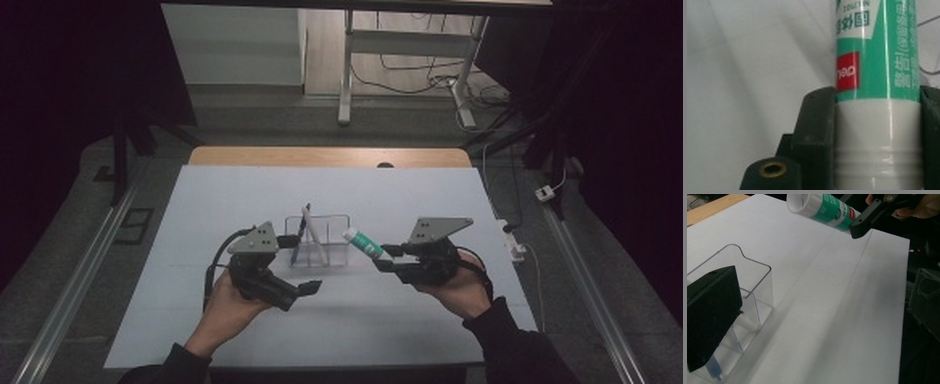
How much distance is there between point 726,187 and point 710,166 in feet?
0.075

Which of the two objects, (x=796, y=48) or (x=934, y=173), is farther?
(x=796, y=48)

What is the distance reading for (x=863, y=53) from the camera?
0.092 meters

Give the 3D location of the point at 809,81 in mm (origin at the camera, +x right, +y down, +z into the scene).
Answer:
(-3, -12, 306)

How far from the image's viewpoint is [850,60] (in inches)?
3.69

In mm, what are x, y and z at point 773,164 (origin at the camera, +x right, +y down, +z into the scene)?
(-8, 15, 73)

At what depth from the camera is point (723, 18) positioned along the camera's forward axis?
0.368 meters

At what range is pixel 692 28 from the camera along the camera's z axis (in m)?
0.360

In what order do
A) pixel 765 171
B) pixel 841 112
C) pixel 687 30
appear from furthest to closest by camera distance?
pixel 687 30 → pixel 841 112 → pixel 765 171

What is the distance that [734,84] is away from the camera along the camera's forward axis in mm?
311

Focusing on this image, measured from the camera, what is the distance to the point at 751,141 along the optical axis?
27.4 cm

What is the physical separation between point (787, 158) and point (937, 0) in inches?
8.30

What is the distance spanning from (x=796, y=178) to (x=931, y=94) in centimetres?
4.9

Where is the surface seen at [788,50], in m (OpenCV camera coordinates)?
(-0.023, -0.043, 0.332)

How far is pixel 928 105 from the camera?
0.291 ft

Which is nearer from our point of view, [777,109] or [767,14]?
[777,109]

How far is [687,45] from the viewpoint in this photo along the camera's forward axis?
0.346 meters

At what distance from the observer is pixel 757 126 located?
0.281m

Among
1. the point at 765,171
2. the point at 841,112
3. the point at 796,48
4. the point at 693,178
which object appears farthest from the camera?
the point at 796,48

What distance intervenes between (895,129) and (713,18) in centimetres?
32.1

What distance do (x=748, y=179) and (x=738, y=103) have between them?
0.770 ft

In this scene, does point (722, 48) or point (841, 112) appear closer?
point (841, 112)
